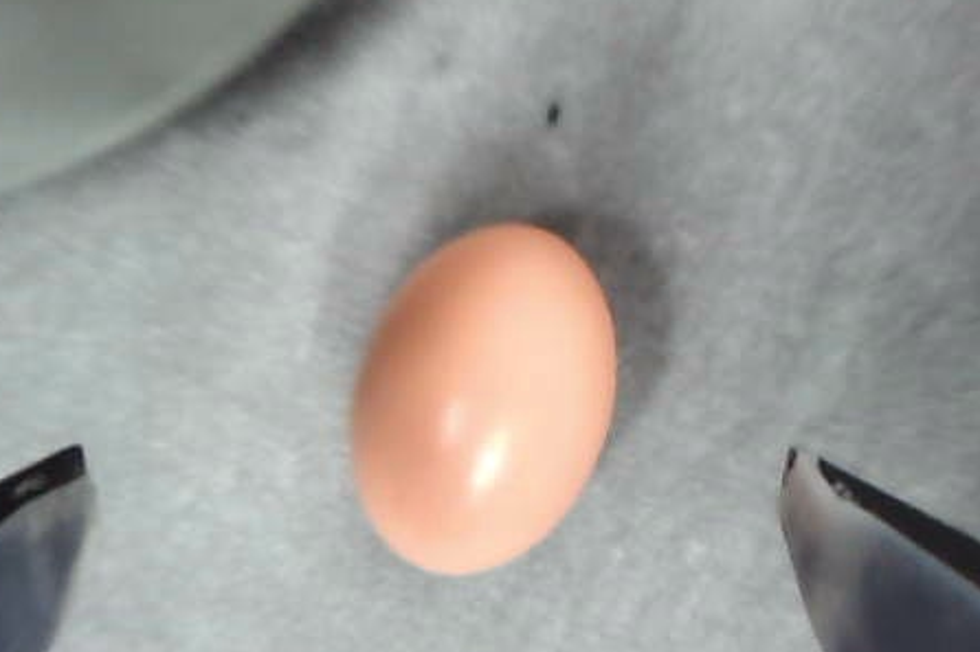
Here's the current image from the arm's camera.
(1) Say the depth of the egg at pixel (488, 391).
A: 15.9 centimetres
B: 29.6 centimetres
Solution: A
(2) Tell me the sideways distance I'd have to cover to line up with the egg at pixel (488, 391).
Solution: 0.8 centimetres right.
